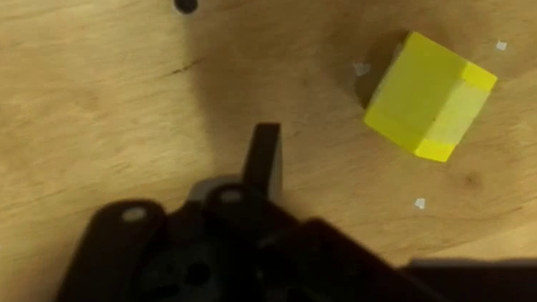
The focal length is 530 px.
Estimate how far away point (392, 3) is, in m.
0.218
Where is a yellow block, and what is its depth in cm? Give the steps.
Location: (429, 96)
Edges: (402, 146), (454, 53)
Span in pixels = sqrt((454 - 402)**2 + (146 - 53)**2) = 107 px
True span ~ 4.0 cm
Distance from the camera = focal length * true span / span in pixels = 530 * 4.0 / 107 = 19.8 cm
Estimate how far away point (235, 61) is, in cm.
21.4
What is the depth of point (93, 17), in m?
0.200
